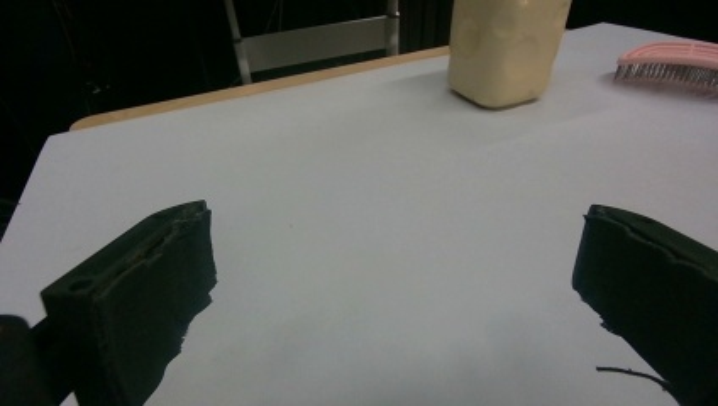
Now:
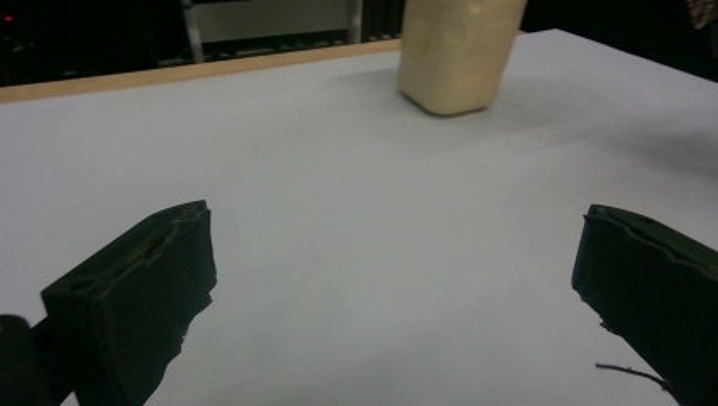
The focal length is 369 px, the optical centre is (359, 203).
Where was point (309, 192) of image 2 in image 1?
[374, 180]
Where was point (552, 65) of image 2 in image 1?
[603, 55]
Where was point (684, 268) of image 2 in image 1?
on the gripper
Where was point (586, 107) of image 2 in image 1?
[645, 91]
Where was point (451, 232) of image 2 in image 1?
[516, 210]
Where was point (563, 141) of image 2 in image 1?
[622, 124]
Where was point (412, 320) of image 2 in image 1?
[486, 286]
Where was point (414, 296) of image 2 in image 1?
[486, 266]
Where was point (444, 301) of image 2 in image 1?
[516, 270]
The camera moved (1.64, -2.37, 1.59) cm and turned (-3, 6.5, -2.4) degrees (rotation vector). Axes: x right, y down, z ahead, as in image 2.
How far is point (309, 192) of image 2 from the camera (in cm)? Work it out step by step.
Same point in image 1: (374, 180)
Lens distortion: small
Corrected for the turn = (374, 180) rotated by (3, -6.5, 2.4) degrees = (333, 160)
Shift in y = 160 − 192 = -32 px
Pixels from centre = 160 − 203 = -43 px
Depth = (focal length × move down − pixels from centre × move ahead) / shift = (369 × (-2.37) − (-43) × 1.59) / (-32) = (-874.53 − (-68.37)) / (-32) = -806.16 / (-32) = 25.2 cm
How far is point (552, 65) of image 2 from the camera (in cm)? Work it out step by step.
Same point in image 1: (603, 55)
Lens distortion: small
Corrected for the turn = (603, 55) rotated by (3, -6.5, 2.4) degrees = (557, 52)
Shift in y = 52 − 65 = -13 px
Pixels from centre = 52 − 203 = -151 px
Depth = (focal length × move down − pixels from centre × move ahead) / shift = (369 × (-2.37) − (-151) × 1.59) / (-13) = (-874.53 − (-240.09)) / (-13) = -634.44 / (-13) = 48.8 cm
